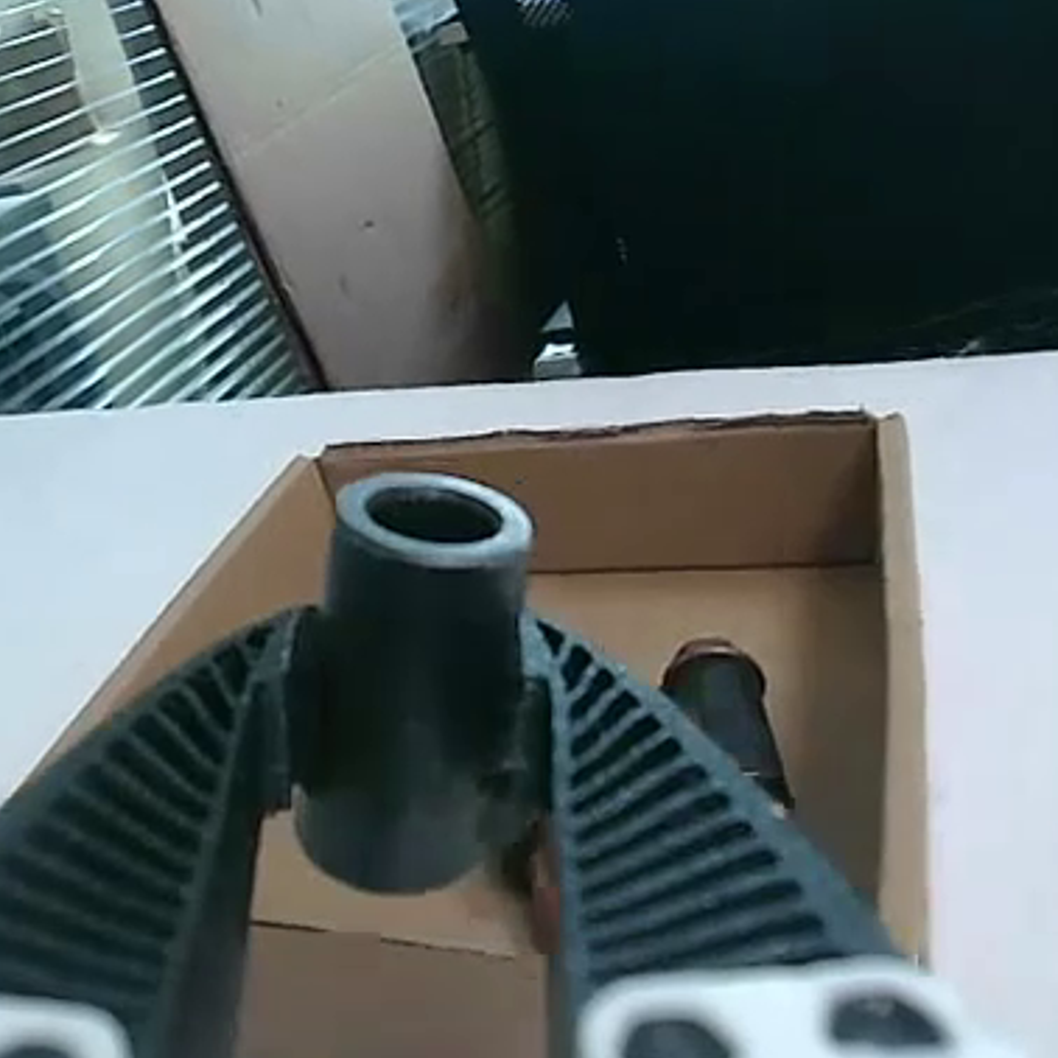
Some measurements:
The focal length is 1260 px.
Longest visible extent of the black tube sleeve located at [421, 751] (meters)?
0.042 meters
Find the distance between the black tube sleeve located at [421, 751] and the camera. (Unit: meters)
0.121 meters
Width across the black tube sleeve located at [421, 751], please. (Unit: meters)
0.020 meters
